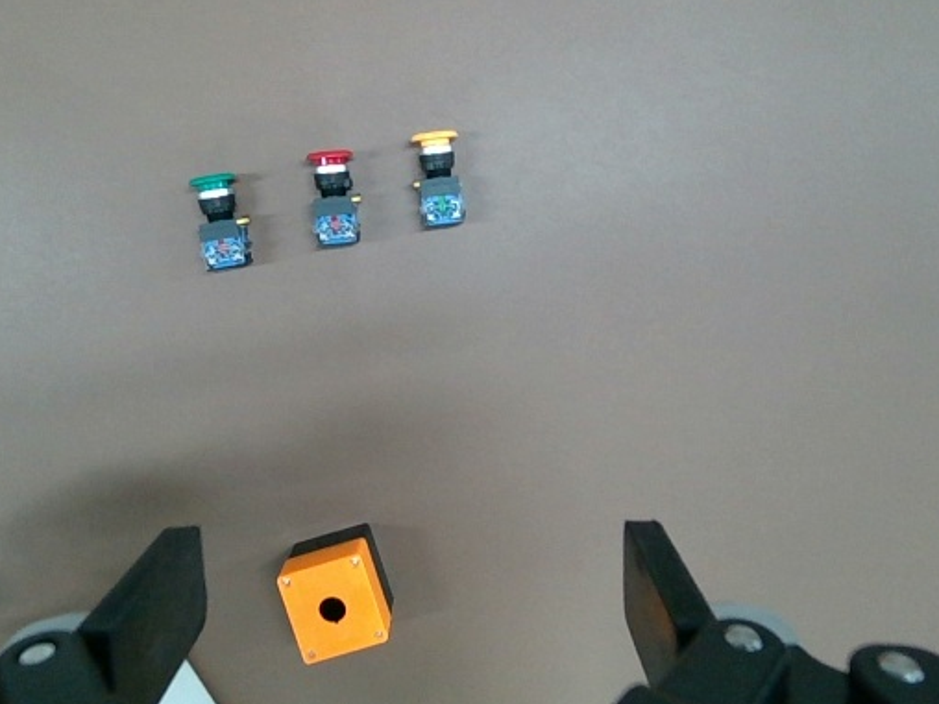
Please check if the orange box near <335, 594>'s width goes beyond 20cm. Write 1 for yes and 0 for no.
0

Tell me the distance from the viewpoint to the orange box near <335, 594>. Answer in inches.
~22.7in

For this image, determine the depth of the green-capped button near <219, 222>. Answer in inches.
~23.0in

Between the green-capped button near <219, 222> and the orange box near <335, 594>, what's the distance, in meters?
~0.316m

